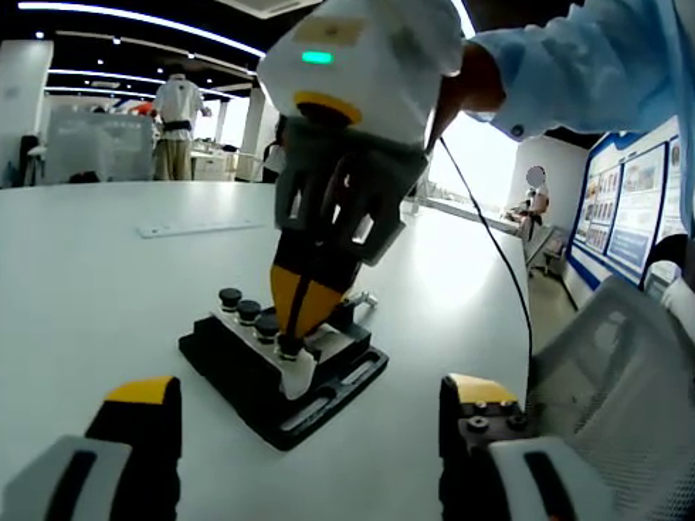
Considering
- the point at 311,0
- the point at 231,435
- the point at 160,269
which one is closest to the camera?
the point at 231,435

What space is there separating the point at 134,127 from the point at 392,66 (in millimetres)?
1235

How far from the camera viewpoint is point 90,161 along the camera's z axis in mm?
722

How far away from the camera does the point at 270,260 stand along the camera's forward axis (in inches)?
18.42

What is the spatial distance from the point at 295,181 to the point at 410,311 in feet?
0.979

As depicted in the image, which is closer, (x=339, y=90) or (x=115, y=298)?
(x=339, y=90)

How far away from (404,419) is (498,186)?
17.091ft

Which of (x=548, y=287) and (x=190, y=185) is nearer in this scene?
(x=190, y=185)

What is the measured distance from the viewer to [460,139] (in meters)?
4.490

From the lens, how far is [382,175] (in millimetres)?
147

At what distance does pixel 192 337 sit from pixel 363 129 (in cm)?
21.5

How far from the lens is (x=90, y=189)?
633 millimetres

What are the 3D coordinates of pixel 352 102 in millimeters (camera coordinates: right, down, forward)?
(3, -56, 96)

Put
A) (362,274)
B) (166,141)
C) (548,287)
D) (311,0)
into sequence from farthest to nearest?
(548,287)
(166,141)
(311,0)
(362,274)

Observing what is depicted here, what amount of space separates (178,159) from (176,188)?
2.237 meters

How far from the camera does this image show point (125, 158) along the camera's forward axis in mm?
858

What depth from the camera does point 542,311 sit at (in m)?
2.601

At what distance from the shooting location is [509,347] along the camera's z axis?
36.0 centimetres

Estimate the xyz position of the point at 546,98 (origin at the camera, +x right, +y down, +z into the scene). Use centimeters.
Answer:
(14.4, -10.9, 15.2)

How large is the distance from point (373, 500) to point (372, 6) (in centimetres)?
24.6

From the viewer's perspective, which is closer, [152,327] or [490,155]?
[152,327]

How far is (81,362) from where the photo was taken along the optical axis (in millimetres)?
157

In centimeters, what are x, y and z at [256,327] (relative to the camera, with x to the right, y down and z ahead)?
(-6.1, 4.5, 19.1)
